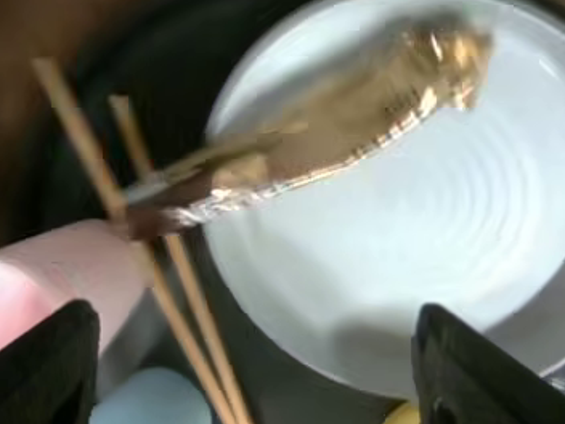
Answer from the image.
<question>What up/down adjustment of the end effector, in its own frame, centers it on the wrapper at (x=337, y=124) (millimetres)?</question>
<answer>down 22 mm</answer>
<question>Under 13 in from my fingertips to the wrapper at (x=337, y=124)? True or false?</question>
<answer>true</answer>
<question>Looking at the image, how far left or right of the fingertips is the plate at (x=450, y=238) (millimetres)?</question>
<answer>right 94 mm</answer>
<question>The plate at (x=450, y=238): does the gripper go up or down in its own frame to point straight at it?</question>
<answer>down</answer>
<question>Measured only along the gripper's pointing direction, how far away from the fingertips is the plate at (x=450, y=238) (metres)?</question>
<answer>about 0.135 m</answer>
